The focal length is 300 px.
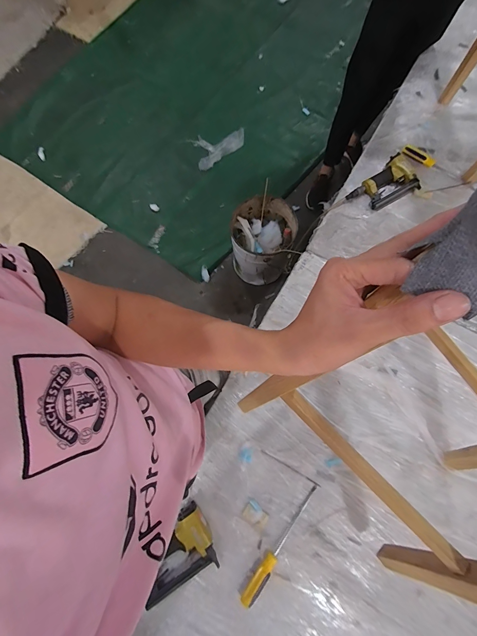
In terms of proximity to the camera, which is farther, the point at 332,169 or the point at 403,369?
the point at 332,169

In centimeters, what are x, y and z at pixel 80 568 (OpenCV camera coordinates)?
(-9.9, 15.8, 18.8)

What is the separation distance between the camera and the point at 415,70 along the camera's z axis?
1165 millimetres

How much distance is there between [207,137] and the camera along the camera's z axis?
1.840 meters

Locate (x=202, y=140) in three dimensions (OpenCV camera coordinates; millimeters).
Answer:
(-216, -1056, 1778)

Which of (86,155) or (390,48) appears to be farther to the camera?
(86,155)

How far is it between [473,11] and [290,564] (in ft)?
7.177

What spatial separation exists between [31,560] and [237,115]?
2.219 m

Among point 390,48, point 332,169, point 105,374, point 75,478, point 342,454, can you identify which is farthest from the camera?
point 332,169

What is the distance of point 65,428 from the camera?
189 millimetres

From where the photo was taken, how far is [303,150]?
1824 millimetres

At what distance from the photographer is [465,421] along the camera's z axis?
2.557 feet

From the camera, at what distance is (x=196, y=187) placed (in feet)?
5.777

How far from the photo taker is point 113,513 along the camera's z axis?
0.219 m

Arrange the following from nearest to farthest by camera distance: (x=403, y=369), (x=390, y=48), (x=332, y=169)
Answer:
(x=403, y=369) → (x=390, y=48) → (x=332, y=169)

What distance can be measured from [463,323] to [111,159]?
1931 millimetres

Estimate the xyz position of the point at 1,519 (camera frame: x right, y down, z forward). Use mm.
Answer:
(-121, 103, 153)

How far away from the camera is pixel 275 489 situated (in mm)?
747

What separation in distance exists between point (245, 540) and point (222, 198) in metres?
1.588

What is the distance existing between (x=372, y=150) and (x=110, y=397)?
118.8cm

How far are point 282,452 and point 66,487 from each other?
0.660 meters

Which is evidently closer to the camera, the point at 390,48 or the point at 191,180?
the point at 390,48

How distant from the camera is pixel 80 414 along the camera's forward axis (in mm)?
200
